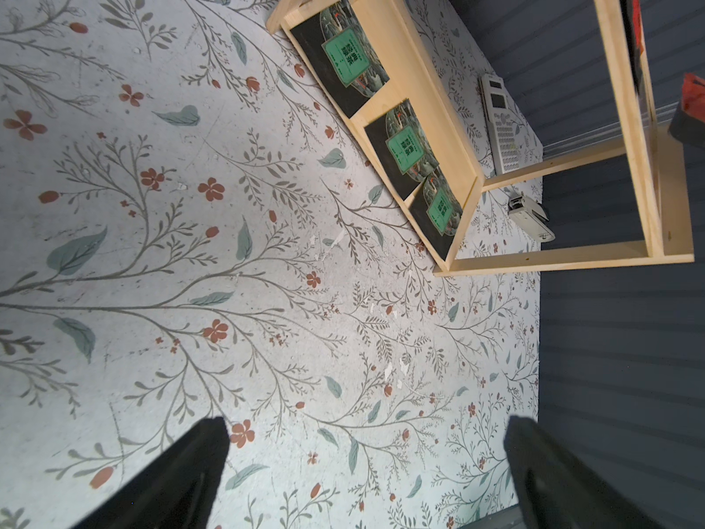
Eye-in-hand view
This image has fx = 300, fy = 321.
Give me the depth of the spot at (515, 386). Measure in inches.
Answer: About 20.1 inches.
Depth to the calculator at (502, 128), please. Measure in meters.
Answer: About 0.524 meters.
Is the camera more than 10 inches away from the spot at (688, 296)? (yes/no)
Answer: Yes.
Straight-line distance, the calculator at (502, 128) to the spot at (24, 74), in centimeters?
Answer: About 58.9 centimeters.
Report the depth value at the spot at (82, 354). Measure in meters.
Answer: About 0.173 meters.
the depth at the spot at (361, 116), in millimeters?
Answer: About 293 millimeters.
